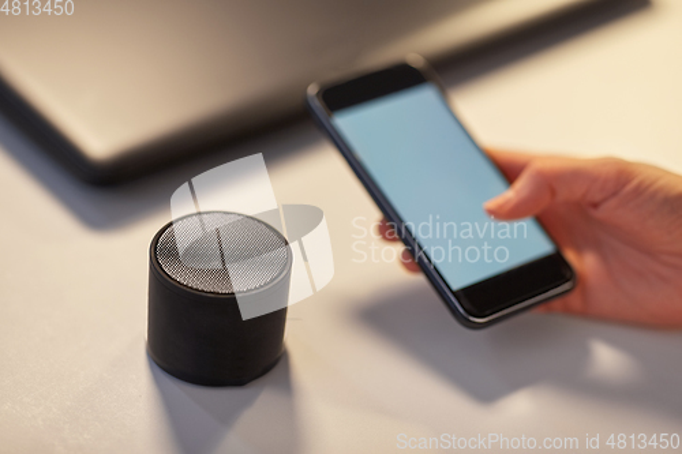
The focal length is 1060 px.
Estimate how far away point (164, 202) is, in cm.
49.9
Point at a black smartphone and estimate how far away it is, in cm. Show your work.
Position in the image: (438, 192)
Opposite edges: (351, 81), (528, 307)
Size in pixels = √((528 - 351)² + (307 - 81)²) = 287 px
True size ≈ 12.8 cm
Depth = focal length × true size / size in pixels = 1060 × 12.8 / 287 = 47.3 cm
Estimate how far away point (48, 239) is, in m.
0.473
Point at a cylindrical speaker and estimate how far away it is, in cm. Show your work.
Position in the image: (217, 297)
Opposite edges: (210, 385), (224, 213)
Size in pixels = √((224 - 210)² + (385 - 213)²) = 173 px
True size ≈ 6.6 cm
Depth = focal length × true size / size in pixels = 1060 × 6.6 / 173 = 40.4 cm
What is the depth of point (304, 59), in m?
0.545
